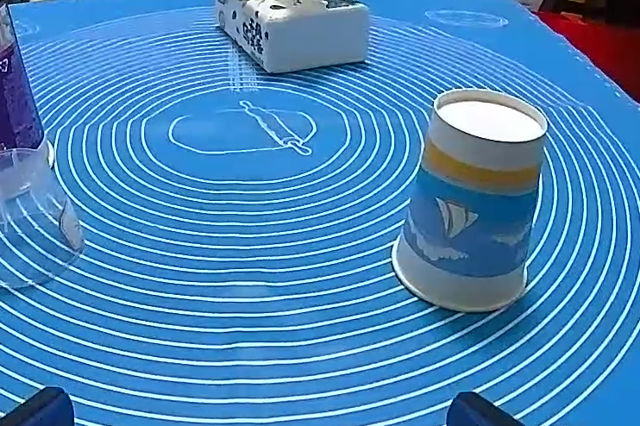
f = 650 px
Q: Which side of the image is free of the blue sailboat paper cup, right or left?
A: Left.
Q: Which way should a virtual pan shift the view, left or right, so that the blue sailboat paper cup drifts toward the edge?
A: Left.
